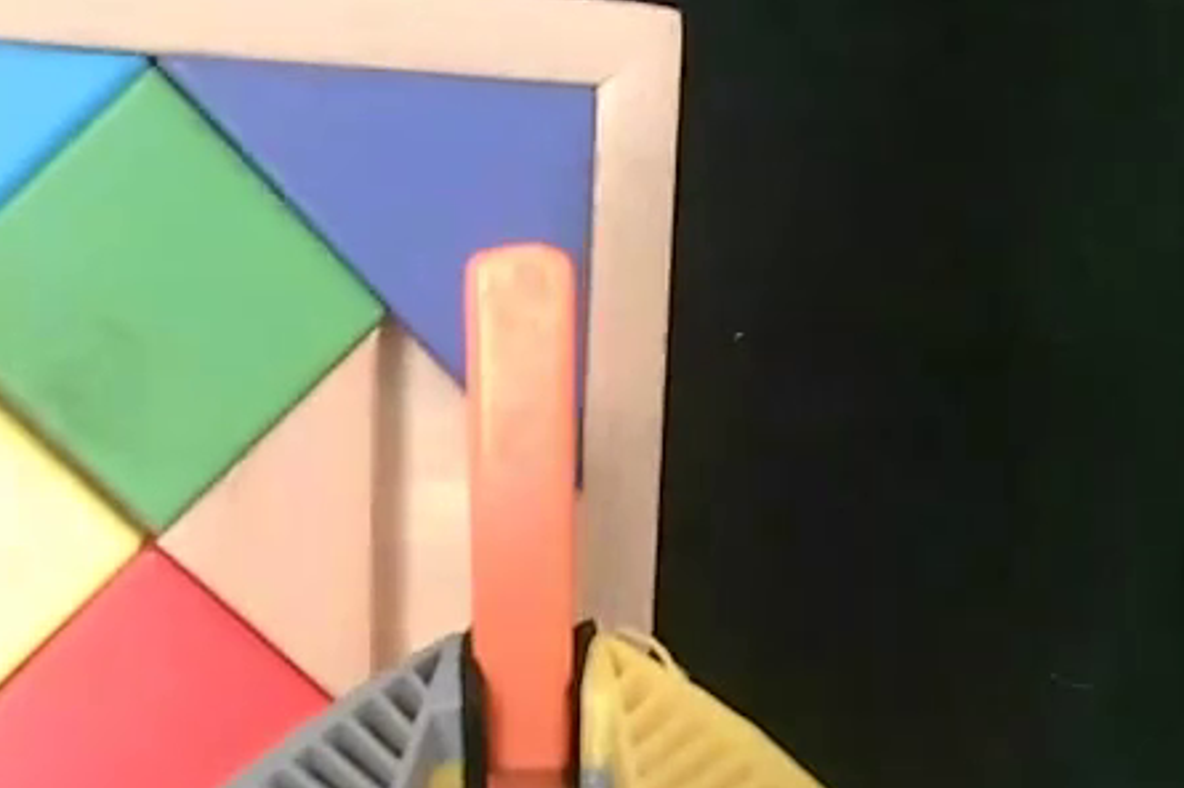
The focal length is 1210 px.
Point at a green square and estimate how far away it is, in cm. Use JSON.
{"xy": [147, 302], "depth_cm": 13.5}
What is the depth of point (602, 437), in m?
0.153
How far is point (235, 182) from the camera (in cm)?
13.6
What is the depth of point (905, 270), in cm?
16.5
